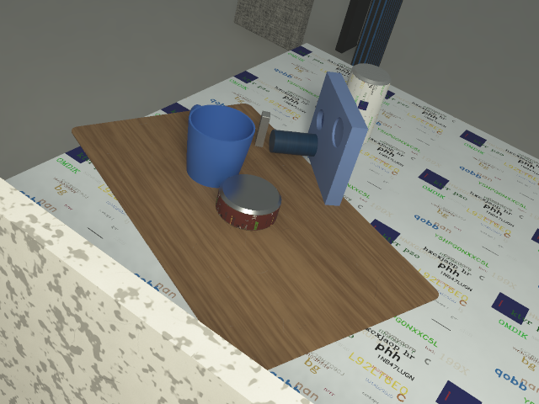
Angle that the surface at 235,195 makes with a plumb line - 90 deg
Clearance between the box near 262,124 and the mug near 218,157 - 6 centimetres
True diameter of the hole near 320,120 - 3 centimetres
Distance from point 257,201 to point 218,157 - 8 centimetres
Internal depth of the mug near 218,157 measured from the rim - 8 centimetres
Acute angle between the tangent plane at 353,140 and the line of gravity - 0 deg
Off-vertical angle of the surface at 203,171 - 7 deg
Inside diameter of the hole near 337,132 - 4 centimetres
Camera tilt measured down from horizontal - 37 deg
